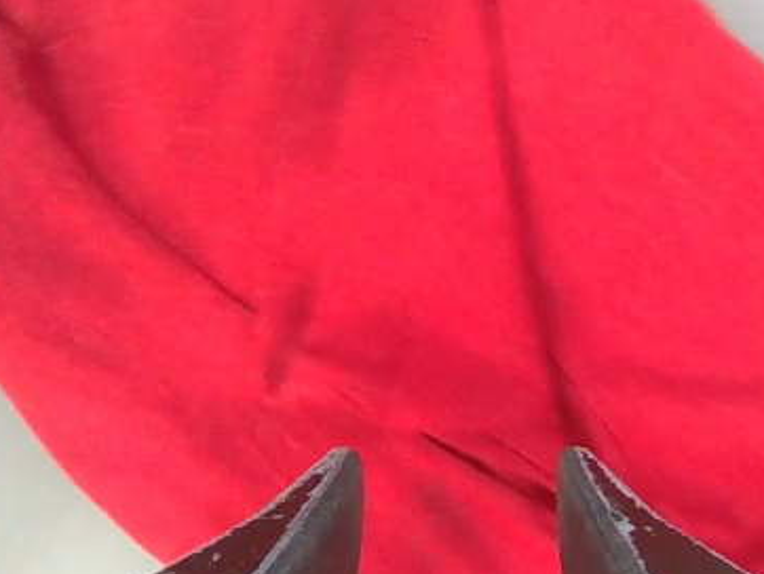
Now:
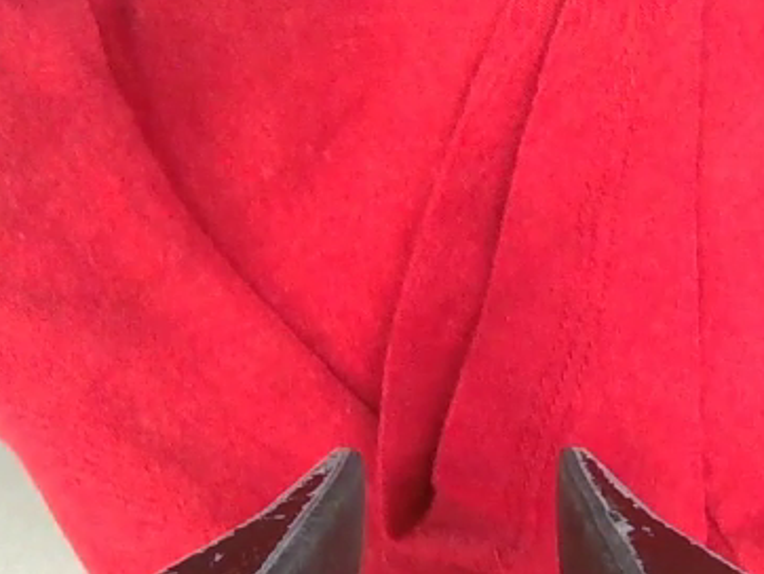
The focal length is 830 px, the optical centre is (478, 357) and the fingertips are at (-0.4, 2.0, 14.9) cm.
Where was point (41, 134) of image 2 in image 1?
out of view
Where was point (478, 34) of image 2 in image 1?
[295, 16]
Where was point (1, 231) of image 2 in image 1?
out of view
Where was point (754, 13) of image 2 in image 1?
out of view
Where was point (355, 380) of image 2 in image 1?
[242, 294]
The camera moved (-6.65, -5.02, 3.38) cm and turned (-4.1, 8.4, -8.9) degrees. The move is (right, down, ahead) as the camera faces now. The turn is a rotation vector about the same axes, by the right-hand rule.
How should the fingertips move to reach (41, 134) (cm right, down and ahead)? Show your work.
Match in image 1: out of view, so can't triangulate
Depth by eye ≈ 15.3 cm
Right of the camera ≈ -8.2 cm
Down from the camera ≈ -4.2 cm
Offset = (right, down, depth) − fingertips = (-8.2, -4.2, 15.3) − (-0.4, 2.0, 14.9) = (-7.8, -6.2, 0.4) cm
Between the fingers? no
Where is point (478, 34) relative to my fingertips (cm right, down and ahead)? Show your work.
Match in image 1: (295, 16)
Lens distortion: small
With the camera's turn undone = (295, 16) rotated by (4.1, -8.4, 8.9) degrees = (219, -108)
Parallax in x = 219 − 478 = -259 px
Pixels from centre = 219 − 478 = -259 px
Depth = (focal length × move right − pixels from centre × move ahead) ÷ parallax = (830 × (-6.65) − (-259) × 3.38) ÷ (-259) = (-5519.5 − (-875.42)) ÷ (-259) = -4644.08 ÷ (-259) = 17.9 cm
Right of the camera = (x − centre x) × depth ÷ focal length = (478 − 478) × 17.9 ÷ 830 = 0.0 cm
Down from the camera = (y − centre y) × depth ÷ focal length = (34 − 357) × 17.9 ÷ 830 = -7.0 cm
Offset = (right, down, depth) − fingertips = (0.0, -7.0, 17.9) − (-0.4, 2.0, 14.9) = (0.4, -9.0, 3.0) cm
Between the fingers? no
